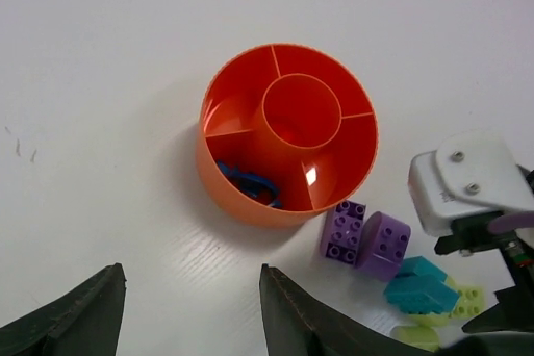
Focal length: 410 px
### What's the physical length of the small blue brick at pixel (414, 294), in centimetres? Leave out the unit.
6.4

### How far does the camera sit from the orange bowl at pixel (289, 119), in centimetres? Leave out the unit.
37.5

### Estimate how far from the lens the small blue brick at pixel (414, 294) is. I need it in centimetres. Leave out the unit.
36.1

